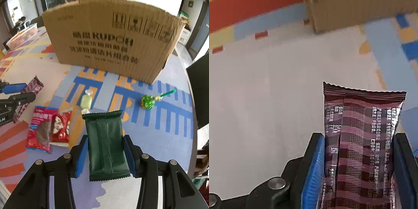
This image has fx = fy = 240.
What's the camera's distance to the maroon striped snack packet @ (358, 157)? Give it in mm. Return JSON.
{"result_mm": 114}
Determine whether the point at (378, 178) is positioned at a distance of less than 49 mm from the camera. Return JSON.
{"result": false}
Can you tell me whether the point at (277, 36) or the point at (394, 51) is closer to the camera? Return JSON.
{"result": "point at (394, 51)"}
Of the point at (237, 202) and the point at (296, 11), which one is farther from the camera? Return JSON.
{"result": "point at (296, 11)"}
